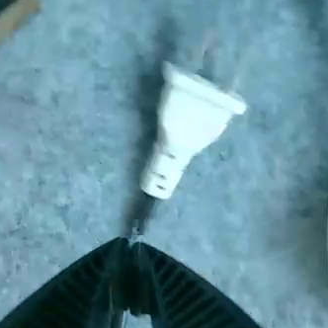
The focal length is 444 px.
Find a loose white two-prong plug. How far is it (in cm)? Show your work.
Position in the image: (189, 123)
Opposite edges: (156, 198), (207, 80)
Apparent span = sqrt((207 - 156)^2 + (198 - 80)^2) = 129 px
Real span: about 3.9 cm
Depth = focal length * real span / apparent span = 444 * 3.9 / 129 = 13.4 cm
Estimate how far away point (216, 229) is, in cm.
14.5
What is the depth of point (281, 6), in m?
0.127
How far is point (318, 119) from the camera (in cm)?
13.6
